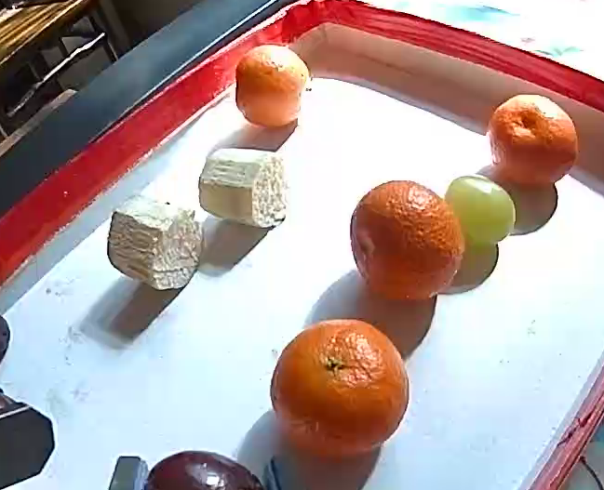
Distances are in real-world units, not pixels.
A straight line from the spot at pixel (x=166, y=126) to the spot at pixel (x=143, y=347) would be 0.11 metres long.
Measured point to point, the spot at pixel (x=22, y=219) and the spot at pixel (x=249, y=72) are 0.11 metres apart.
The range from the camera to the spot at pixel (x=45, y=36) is 1.16 metres.
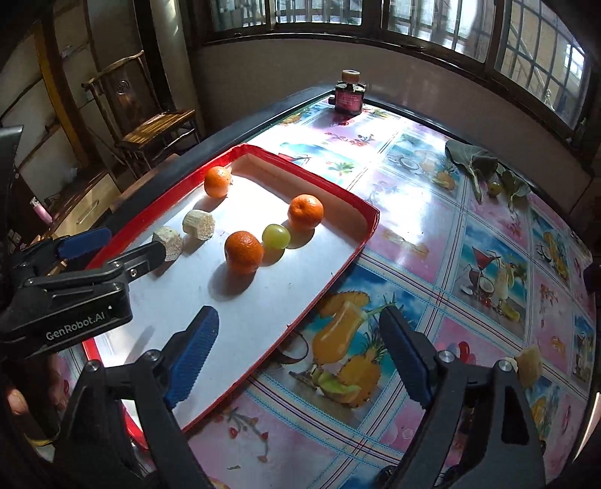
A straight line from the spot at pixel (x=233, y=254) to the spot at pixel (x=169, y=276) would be 0.08 metres long.
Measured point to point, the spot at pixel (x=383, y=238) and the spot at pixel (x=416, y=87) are 1.05 metres apart.
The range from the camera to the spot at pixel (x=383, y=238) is 0.23 metres.
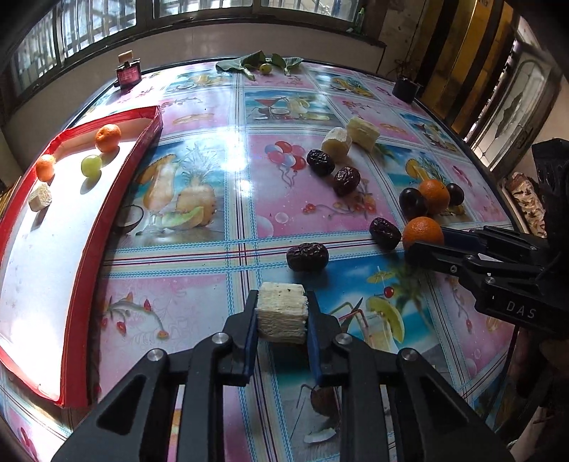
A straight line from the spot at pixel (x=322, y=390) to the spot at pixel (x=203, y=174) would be 0.19 metres long.
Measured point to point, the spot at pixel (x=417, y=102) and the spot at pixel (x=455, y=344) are 0.58 metres apart.
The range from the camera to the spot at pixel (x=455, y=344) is 0.12 metres.
